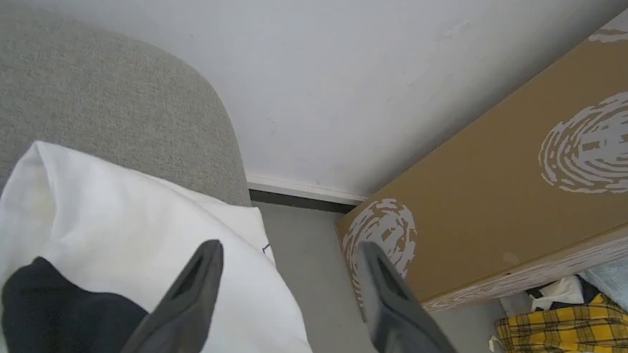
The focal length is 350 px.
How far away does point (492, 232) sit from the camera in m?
0.580

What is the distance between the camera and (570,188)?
51.7 cm

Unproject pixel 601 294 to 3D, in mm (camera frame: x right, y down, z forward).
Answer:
(687, 280, 841)

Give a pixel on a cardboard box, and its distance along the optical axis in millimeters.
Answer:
(549, 221), 527 millimeters

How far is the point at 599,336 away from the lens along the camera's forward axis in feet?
2.595

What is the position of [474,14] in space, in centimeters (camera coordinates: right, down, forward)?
(21.4, -21.6, 49.9)

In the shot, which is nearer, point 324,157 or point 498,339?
point 324,157

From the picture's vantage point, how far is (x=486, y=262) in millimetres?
575

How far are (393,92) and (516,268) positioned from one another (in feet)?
1.100

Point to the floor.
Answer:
[321, 349]

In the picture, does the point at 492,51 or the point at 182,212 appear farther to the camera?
the point at 492,51

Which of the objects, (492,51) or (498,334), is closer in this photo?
(492,51)

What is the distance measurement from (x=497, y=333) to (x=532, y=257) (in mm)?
507

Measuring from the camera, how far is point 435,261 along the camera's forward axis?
635mm

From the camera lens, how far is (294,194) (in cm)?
77.9

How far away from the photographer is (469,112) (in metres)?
0.687

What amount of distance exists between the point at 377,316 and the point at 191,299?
1.73 inches

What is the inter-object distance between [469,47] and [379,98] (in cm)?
14.8

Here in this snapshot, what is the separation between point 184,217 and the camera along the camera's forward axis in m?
0.189
